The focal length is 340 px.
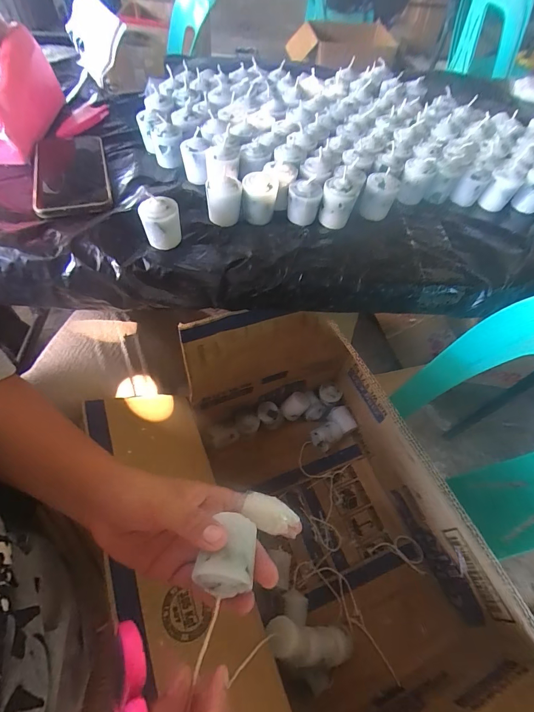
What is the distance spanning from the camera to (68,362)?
1.308 feet

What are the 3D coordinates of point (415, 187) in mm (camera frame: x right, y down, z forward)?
(181, -204, 418)

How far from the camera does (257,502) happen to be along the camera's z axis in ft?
0.896

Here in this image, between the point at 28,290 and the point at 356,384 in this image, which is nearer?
the point at 28,290

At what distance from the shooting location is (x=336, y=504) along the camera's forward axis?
0.529 metres

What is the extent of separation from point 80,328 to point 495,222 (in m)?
0.531

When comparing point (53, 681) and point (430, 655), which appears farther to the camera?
point (430, 655)

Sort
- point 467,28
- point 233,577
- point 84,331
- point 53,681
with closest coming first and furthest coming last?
1. point 233,577
2. point 53,681
3. point 84,331
4. point 467,28

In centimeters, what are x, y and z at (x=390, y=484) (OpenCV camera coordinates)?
(18.7, 19.6, 52.4)

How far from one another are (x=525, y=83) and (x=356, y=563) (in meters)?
0.899

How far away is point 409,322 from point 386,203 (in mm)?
601

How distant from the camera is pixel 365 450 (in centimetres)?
55.9

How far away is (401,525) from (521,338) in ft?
1.014

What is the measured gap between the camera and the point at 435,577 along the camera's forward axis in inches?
18.55

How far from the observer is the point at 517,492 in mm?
454

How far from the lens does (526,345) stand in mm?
390

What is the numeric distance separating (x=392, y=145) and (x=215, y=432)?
452mm

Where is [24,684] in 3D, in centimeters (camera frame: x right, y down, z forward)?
(-16.6, 22.6, 23.6)

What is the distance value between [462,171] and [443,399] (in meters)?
0.816

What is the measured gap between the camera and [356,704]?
1.314 ft

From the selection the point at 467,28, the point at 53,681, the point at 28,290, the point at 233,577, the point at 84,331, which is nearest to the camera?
the point at 233,577

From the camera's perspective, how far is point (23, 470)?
27.9cm

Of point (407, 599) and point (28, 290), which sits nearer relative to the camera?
point (28, 290)
